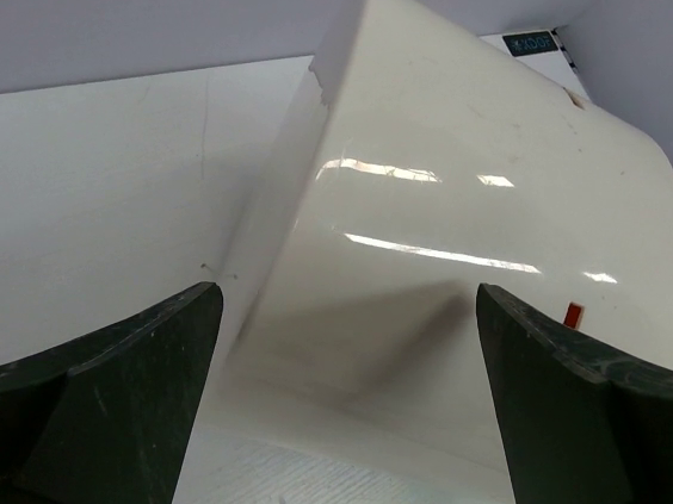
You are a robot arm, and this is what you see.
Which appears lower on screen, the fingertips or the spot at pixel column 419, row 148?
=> The fingertips.
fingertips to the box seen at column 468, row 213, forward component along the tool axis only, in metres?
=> Roughly 0.018 m.
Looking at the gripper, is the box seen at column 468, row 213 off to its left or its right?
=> Right.
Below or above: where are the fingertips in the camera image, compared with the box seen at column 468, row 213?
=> Below.
